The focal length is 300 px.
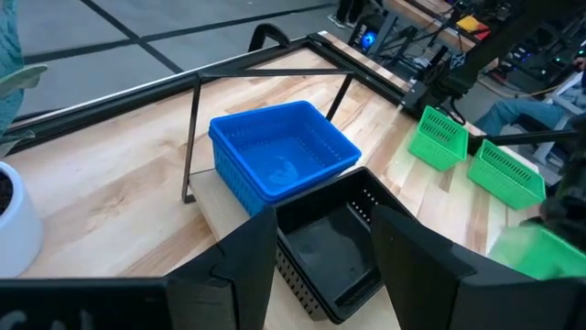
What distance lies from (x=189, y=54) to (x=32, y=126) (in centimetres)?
192.4

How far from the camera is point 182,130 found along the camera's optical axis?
450mm

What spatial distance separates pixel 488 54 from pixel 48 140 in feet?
2.513

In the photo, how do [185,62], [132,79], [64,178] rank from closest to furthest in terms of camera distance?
1. [64,178]
2. [132,79]
3. [185,62]

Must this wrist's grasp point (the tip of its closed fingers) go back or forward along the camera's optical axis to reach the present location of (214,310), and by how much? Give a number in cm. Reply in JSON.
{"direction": "back", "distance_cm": 6.1}

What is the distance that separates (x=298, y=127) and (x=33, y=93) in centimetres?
162.4

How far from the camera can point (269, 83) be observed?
0.631m

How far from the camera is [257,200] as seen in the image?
0.963ft

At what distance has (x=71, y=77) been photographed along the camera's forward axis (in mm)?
1553

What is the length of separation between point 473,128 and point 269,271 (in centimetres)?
88.1

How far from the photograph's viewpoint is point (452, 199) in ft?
1.930

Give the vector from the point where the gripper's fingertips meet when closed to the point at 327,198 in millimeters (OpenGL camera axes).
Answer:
(26, -17, -236)

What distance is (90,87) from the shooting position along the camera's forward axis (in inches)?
61.16

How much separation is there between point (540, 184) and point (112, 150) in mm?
849

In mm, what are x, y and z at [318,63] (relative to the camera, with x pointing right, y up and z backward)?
(58, 270, -771)

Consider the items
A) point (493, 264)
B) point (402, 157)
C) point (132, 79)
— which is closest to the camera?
point (493, 264)

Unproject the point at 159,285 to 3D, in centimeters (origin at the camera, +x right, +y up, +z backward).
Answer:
(-1.6, -1.4, -3.5)

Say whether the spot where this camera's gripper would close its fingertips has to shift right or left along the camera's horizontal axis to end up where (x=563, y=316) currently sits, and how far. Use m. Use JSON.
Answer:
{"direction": "right", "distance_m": 0.023}

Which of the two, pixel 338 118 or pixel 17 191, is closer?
pixel 17 191

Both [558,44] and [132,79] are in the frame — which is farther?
[558,44]

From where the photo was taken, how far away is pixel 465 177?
2.170ft

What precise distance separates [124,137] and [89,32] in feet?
6.508

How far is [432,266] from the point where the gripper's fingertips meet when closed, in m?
0.049

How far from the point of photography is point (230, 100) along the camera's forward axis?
54.7cm

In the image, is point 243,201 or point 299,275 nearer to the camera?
point 299,275

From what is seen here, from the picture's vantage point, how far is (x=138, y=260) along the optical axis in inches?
12.09

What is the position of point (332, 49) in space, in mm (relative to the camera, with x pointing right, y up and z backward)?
(106, 342, -852)
